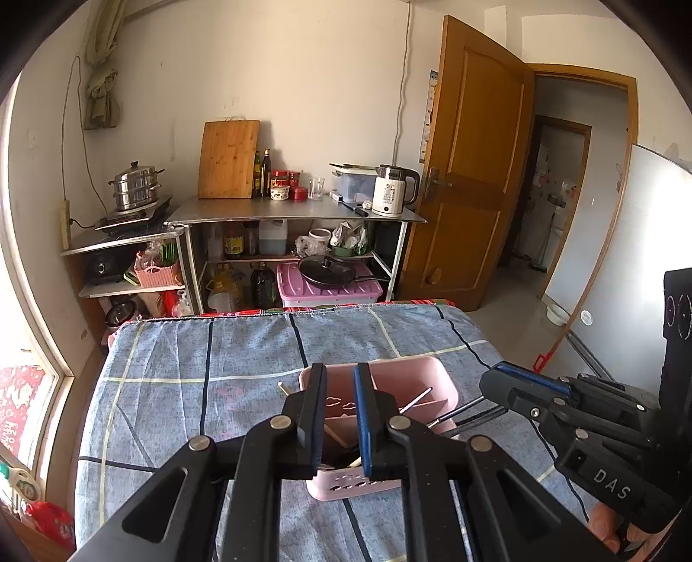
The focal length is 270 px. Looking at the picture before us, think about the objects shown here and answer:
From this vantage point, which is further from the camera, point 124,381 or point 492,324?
point 492,324

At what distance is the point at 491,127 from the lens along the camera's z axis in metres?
1.109

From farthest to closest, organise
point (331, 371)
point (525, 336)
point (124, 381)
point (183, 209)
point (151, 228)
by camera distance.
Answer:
point (525, 336)
point (183, 209)
point (151, 228)
point (124, 381)
point (331, 371)

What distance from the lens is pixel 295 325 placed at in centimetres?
50.3

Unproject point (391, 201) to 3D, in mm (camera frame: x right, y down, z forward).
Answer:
(225, -468, 1151)

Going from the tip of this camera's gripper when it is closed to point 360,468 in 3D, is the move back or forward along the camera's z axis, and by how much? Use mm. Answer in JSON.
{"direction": "forward", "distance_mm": 67}

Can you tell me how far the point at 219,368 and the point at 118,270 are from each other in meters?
1.148

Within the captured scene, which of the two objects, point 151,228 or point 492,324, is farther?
point 492,324

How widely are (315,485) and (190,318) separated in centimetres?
40.6

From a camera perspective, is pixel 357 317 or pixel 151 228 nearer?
pixel 357 317

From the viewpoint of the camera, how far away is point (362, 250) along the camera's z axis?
5.214 ft

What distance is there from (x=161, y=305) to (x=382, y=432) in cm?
161.3

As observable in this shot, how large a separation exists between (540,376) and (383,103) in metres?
1.673

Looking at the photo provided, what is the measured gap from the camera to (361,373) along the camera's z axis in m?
0.111

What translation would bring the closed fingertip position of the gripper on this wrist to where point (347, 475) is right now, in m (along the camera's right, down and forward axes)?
(0.005, 0.125, 0.078)

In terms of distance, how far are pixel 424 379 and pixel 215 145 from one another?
1.460m

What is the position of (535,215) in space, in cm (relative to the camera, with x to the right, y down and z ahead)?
(255.9, -116.1, 271.7)

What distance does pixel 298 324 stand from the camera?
1.662 feet

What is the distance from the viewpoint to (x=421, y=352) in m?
0.487

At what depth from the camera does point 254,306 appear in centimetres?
164.2

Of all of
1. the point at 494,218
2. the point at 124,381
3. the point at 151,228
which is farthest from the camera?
the point at 494,218

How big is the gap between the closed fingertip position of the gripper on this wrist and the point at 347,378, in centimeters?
13.7

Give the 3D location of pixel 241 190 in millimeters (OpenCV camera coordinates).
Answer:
(-540, -599, 1263)

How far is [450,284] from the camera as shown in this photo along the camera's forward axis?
171.9 cm

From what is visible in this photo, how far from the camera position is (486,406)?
381 millimetres

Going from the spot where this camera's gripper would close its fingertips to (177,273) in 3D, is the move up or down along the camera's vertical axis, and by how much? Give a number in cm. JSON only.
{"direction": "up", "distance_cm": 16.6}

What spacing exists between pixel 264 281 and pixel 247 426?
1306 mm
